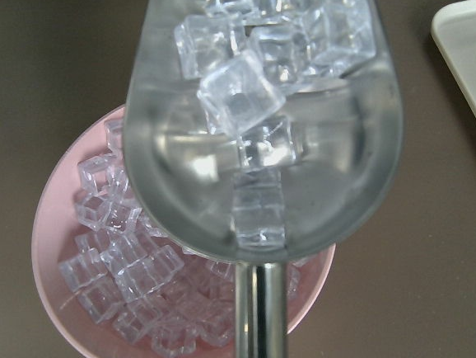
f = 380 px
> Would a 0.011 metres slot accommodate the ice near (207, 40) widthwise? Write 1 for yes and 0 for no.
0
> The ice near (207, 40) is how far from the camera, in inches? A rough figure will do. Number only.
6
